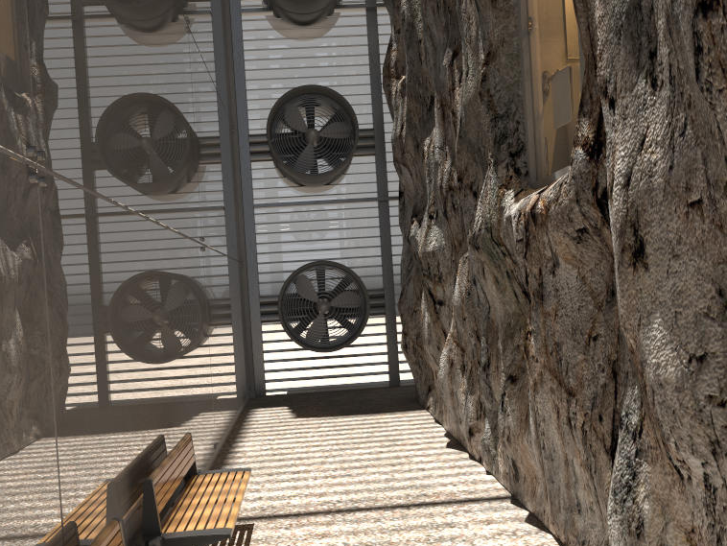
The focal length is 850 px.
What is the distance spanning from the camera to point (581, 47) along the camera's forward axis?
5340 mm

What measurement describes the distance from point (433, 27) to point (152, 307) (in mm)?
5249

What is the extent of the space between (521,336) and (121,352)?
3363 millimetres

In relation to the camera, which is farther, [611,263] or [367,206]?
[367,206]

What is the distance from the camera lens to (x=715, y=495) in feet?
12.0

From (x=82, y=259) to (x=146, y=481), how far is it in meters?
1.55

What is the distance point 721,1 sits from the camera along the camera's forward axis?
306 centimetres

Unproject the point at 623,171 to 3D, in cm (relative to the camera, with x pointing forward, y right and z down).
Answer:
(412, 126, -49)

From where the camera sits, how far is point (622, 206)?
410 cm

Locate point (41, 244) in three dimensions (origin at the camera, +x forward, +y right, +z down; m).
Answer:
(3.85, -1.45, -0.13)

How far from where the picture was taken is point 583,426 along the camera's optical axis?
5223 millimetres

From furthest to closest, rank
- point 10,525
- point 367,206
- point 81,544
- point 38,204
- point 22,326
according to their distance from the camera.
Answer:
point 367,206 → point 81,544 → point 38,204 → point 22,326 → point 10,525

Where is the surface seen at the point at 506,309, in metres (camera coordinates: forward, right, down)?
(7.31, 1.23, 0.31)

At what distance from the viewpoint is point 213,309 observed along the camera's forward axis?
34.6ft

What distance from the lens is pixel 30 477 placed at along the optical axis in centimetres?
343

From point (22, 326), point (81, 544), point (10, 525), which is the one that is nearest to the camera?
point (10, 525)

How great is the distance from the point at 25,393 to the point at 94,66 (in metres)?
2.39

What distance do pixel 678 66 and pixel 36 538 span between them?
3.31 metres

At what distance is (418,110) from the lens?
1168 cm

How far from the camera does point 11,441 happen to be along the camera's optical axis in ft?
10.7

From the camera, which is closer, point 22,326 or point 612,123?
point 22,326

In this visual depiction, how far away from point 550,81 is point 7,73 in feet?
13.9

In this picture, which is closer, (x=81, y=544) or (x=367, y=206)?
(x=81, y=544)
